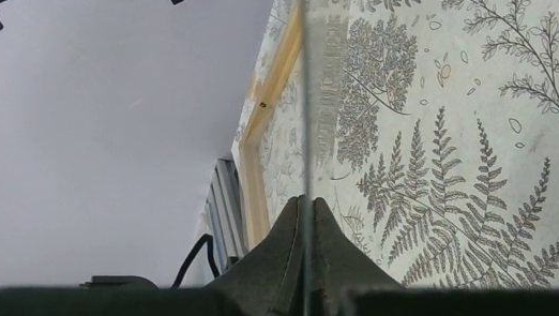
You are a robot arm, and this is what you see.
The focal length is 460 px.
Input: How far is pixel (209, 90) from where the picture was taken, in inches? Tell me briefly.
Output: Relative to the camera, pixel (209, 90) sits at a depth of 25.9 inches.
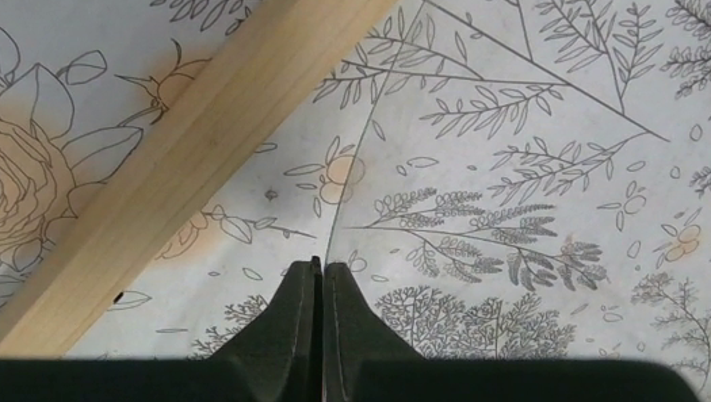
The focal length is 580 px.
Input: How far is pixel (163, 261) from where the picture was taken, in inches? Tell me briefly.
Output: Relative to the camera, pixel (163, 261) sits at a depth of 6.2 inches.
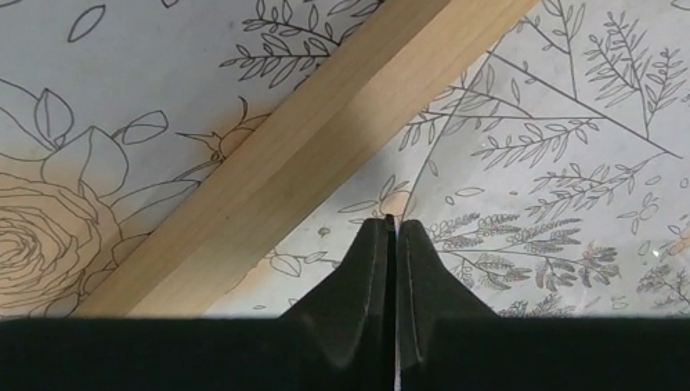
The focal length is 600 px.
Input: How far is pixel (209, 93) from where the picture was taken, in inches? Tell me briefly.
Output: Relative to the camera, pixel (209, 93) sits at a depth of 4.7 inches.
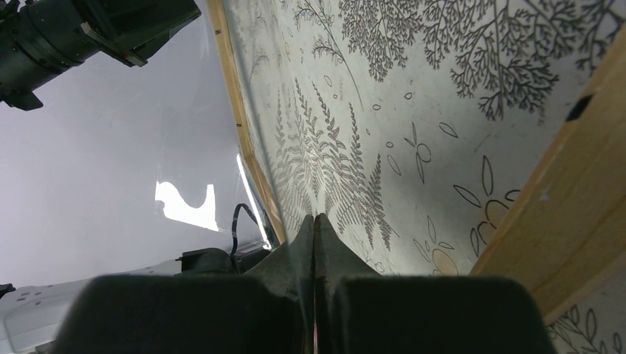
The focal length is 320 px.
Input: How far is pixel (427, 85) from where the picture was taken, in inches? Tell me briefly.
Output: Relative to the camera, pixel (427, 85) sits at a depth of 3.7 inches.
